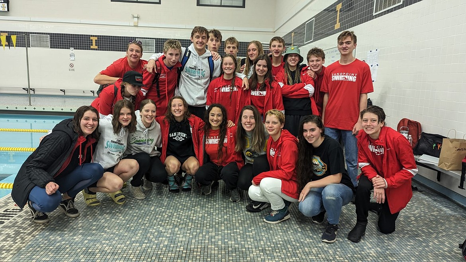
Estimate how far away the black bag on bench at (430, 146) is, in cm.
323.0
